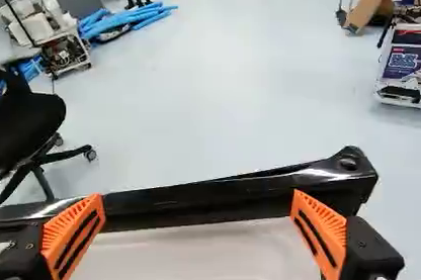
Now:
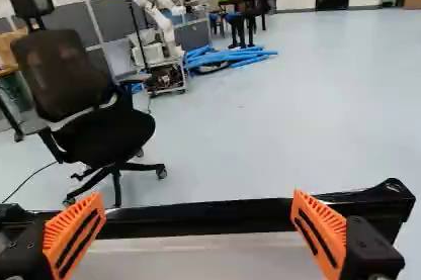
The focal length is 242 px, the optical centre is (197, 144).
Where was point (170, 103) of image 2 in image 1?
[77, 81]
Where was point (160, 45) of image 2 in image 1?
[43, 16]
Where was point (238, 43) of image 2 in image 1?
[134, 3]
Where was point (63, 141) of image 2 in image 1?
out of view
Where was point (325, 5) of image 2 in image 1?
out of view
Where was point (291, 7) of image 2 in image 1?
out of view
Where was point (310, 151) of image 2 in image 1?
[227, 94]
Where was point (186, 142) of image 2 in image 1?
[107, 116]
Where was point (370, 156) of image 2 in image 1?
[275, 85]
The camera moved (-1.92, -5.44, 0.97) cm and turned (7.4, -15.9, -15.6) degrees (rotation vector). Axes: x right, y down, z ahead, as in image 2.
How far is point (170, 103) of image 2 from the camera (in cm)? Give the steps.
In image 1: (77, 81)
Lens distortion: small
Without the rotation = (77, 81) rotated by (-7.4, 15.9, 15.6) degrees = (168, 99)
Disparity in y = 99 - 103 = -4 px, too small to triangulate
Estimated depth ~ 279.0 cm
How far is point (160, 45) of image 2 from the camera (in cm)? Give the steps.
In image 1: (43, 16)
Lens distortion: small
Without the rotation = (43, 16) rotated by (-7.4, 15.9, 15.6) degrees = (159, 42)
Disparity in y = 42 - 45 = -3 px, too small to triangulate
Estimated depth ~ 280.8 cm
